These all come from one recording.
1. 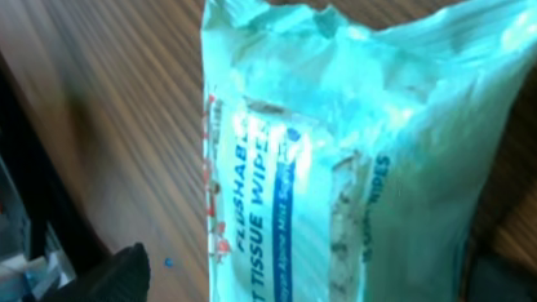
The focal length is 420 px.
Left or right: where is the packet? right
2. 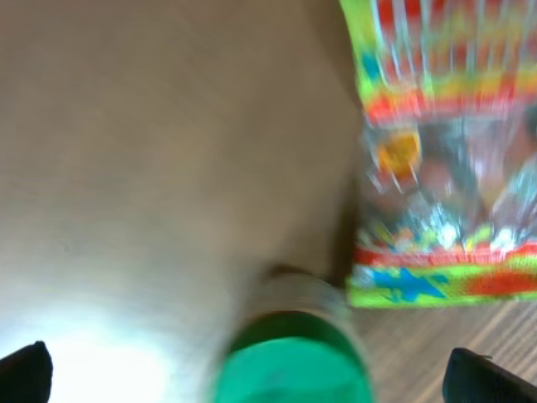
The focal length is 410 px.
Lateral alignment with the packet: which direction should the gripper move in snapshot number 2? right
